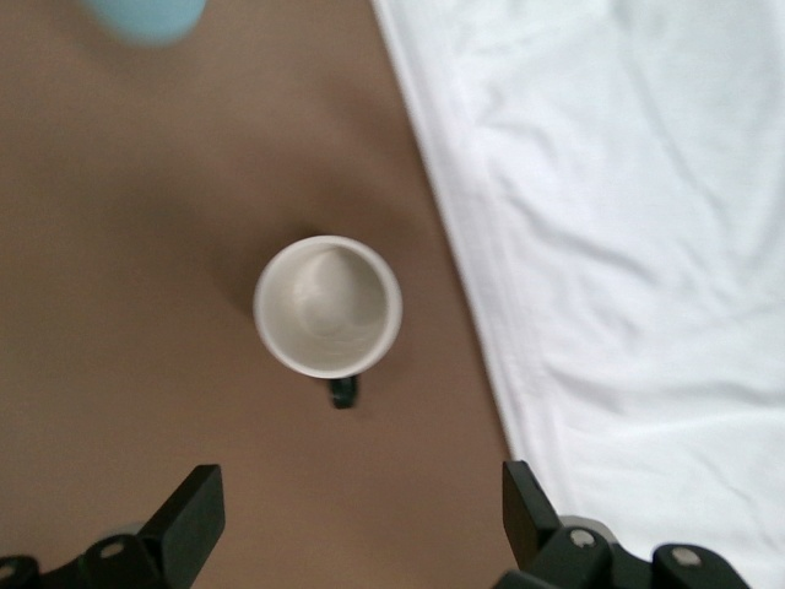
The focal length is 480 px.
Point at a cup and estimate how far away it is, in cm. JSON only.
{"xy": [328, 306], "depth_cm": 38.7}
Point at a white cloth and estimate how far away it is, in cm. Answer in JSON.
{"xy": [601, 138], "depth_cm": 38.7}
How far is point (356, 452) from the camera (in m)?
0.40
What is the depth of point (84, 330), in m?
0.39
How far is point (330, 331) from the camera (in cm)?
38.8
